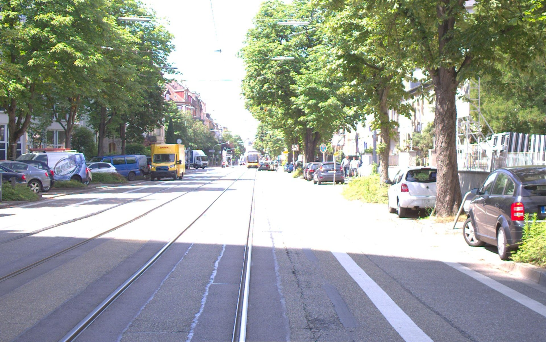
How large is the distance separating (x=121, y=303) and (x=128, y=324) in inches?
68.2

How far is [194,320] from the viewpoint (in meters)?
9.35

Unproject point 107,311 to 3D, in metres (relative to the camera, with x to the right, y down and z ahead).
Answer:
(-1.70, 1.48, 10.11)

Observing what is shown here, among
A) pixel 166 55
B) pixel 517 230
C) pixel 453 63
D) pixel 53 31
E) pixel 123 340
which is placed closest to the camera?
pixel 123 340

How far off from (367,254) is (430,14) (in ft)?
37.9

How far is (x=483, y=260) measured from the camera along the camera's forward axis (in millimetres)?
17011

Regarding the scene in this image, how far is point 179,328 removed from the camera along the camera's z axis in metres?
9.04

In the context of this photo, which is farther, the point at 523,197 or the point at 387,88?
the point at 387,88

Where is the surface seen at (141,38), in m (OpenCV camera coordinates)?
(-8.06, -7.95, 60.48)

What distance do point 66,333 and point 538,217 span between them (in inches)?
362

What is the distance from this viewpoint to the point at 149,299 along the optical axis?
36.0 ft

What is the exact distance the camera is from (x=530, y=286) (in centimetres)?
1323

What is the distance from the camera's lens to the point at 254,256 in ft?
53.2

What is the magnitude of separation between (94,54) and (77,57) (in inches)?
73.2

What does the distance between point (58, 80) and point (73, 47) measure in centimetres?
1014

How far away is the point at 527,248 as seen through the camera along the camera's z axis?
48.0 feet

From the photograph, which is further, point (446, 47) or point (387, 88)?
point (387, 88)

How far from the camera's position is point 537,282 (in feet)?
44.9

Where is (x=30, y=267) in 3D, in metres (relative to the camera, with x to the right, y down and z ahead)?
(-3.43, 1.41, 13.90)

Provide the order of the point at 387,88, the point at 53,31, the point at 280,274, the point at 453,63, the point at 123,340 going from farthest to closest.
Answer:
the point at 53,31 > the point at 387,88 > the point at 453,63 > the point at 280,274 > the point at 123,340

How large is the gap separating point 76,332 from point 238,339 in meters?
1.51

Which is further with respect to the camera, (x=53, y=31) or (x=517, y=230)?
(x=53, y=31)

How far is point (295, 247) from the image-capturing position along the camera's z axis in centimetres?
1770
